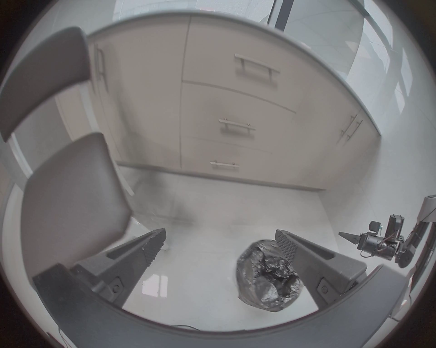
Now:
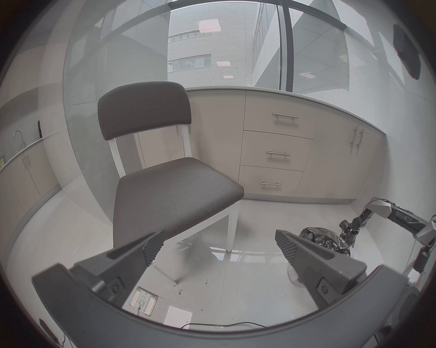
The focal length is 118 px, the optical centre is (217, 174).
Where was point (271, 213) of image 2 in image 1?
[224, 197]
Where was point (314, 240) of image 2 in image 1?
[264, 260]
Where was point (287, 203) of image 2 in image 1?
[246, 184]
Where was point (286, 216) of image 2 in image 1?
[241, 203]
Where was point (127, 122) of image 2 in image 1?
out of view
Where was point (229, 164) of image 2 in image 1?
[164, 134]
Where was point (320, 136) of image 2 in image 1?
[306, 109]
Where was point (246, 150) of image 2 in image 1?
[187, 114]
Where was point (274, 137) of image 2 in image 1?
[233, 97]
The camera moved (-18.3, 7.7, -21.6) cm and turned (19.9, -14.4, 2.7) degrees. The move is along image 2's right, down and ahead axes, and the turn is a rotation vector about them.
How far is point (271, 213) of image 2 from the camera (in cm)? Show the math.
Match in image 1: (224, 197)
Lens distortion: too large to triangulate
Depth by eye ≈ 81.5 cm
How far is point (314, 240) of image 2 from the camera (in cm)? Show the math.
Match in image 1: (264, 260)
Lens distortion: too large to triangulate
Depth by eye ≈ 36.8 cm
